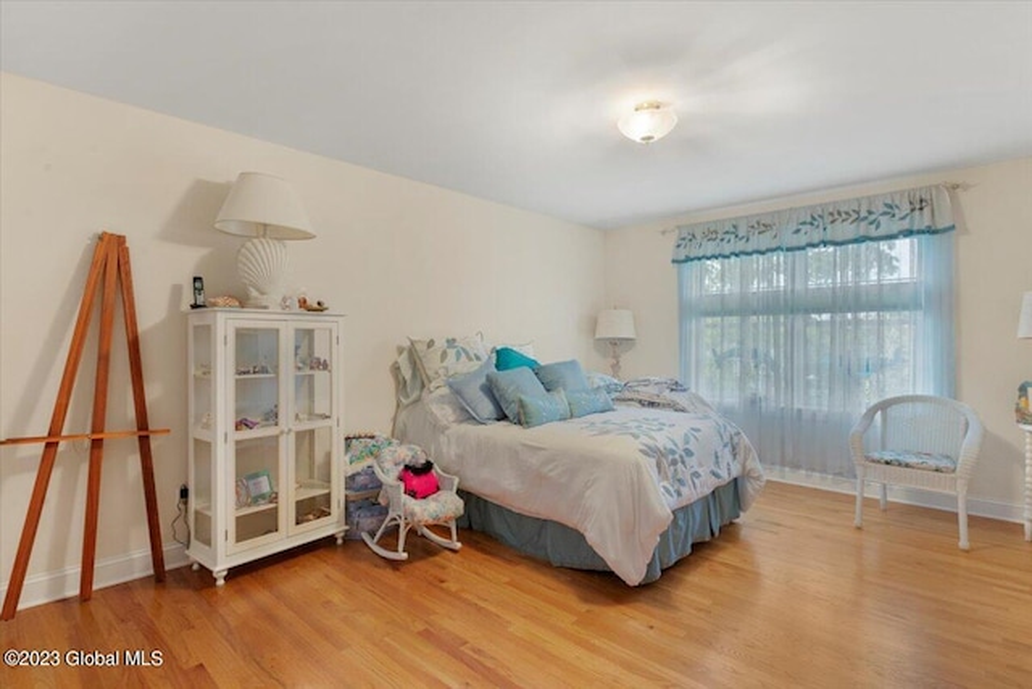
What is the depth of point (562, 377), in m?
3.516
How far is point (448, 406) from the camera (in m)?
3.338
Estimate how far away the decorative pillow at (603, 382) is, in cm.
397.7
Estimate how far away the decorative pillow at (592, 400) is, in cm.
330.3
